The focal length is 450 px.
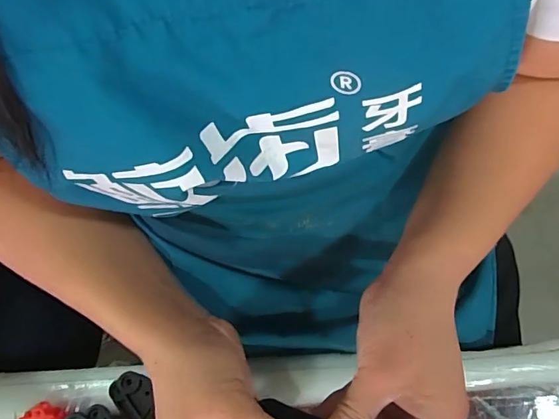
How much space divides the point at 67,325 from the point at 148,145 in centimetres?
55.5

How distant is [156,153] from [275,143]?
0.210 ft

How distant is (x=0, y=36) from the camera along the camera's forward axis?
0.167 meters

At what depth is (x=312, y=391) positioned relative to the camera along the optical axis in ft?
1.286

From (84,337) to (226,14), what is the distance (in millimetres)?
621

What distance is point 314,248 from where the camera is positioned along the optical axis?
37.1 cm

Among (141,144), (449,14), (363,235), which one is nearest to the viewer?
(449,14)

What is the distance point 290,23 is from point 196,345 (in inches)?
6.96

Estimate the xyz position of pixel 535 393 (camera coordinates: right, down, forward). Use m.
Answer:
(0.235, 0.169, 0.382)

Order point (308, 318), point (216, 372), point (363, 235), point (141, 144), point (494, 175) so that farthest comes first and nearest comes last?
point (308, 318) > point (363, 235) > point (494, 175) > point (216, 372) > point (141, 144)

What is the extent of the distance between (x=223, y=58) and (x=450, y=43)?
0.093 meters

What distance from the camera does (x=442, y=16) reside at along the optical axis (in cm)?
17.2

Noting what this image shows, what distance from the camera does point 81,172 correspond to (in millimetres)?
212

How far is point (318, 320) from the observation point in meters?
0.412

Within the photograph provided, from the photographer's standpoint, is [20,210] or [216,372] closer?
[216,372]

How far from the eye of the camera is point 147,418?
0.360 meters

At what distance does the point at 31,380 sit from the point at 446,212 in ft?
1.322

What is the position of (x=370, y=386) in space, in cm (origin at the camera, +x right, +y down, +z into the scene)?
(4.8, 9.3, 22.6)

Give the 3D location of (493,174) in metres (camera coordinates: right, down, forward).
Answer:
(0.137, -0.022, 0.275)

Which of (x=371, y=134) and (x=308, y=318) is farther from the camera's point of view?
(x=308, y=318)

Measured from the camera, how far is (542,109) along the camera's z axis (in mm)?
287

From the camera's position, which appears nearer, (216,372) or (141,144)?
(141,144)

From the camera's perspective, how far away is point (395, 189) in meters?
0.347
